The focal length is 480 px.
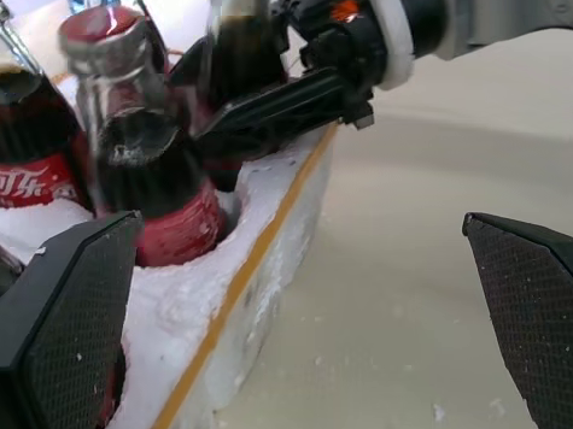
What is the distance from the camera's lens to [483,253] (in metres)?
0.101

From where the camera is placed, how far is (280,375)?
0.256 metres

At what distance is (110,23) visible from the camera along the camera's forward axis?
0.498ft

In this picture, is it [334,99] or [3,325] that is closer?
[3,325]

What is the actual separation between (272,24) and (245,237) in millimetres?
104

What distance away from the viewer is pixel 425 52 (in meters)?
0.234

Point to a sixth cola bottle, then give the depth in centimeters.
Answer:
(238, 34), 21.5 centimeters

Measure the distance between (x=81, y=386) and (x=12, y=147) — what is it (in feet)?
0.561

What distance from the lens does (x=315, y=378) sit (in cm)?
25.4

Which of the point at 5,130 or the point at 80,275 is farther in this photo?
the point at 5,130

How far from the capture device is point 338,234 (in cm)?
32.7

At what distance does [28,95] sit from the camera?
20.1 cm

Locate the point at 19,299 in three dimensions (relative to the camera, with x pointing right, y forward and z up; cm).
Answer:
(-3.7, 6.5, -1.2)

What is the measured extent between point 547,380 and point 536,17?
205mm

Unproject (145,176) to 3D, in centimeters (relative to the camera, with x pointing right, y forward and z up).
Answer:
(-5.5, 18.1, 1.5)

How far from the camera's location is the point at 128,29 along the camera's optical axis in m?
0.151

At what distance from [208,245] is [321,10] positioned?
0.391 feet

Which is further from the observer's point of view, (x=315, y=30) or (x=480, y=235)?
(x=315, y=30)
